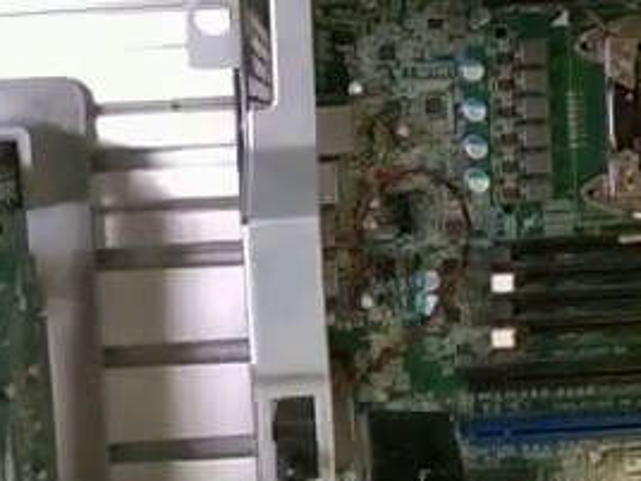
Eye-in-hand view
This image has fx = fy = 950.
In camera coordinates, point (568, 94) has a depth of 13.9 inches.
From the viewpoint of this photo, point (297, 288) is 8.2 inches away.
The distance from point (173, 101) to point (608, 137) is 6.6 inches.
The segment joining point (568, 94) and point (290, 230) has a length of 7.3 inches.
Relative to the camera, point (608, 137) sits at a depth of 13.7 inches.
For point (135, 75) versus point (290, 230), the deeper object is point (135, 75).
